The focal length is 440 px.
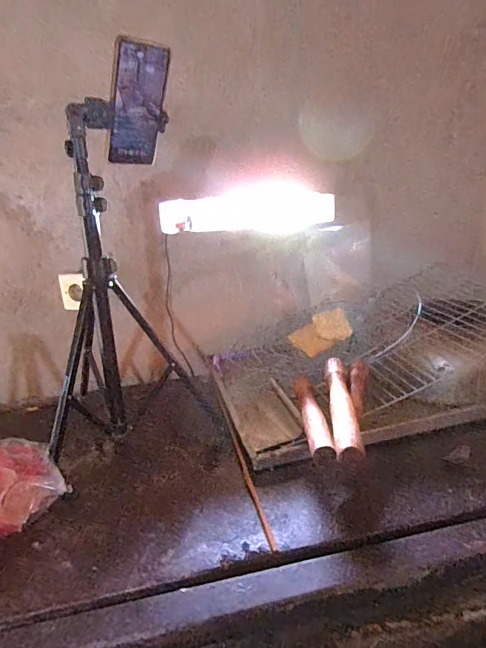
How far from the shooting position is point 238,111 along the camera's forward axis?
953mm

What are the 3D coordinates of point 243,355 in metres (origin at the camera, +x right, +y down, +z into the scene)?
(0.002, 0.075, 1.040)

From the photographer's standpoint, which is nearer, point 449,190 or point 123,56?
point 123,56

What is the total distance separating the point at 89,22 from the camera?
80.7 cm

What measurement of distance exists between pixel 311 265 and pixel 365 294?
15.1 centimetres

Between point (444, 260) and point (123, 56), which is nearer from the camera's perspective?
point (123, 56)

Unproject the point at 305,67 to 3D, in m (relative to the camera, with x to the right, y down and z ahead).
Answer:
(0.138, -0.561, 0.967)

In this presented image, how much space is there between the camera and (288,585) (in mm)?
464

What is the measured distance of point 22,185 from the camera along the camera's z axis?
86.6 centimetres

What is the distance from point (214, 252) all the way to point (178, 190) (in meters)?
0.154

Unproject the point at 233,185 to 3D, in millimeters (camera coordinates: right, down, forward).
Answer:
(-21, -319, 1019)

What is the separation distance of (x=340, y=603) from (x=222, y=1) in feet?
3.342

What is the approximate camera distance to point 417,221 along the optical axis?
1122 mm

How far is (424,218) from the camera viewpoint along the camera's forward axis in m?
1.118

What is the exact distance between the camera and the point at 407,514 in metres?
0.548

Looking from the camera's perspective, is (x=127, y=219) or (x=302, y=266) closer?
(x=127, y=219)

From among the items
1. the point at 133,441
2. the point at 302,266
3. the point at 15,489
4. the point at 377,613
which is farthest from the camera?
the point at 302,266

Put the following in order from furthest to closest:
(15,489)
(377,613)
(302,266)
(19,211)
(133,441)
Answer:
(302,266) → (19,211) → (133,441) → (15,489) → (377,613)

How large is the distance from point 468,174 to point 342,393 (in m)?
0.751

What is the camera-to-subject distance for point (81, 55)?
81.8cm

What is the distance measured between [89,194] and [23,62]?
1.275ft

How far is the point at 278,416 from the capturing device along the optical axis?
0.762 meters

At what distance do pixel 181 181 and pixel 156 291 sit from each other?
0.246 meters
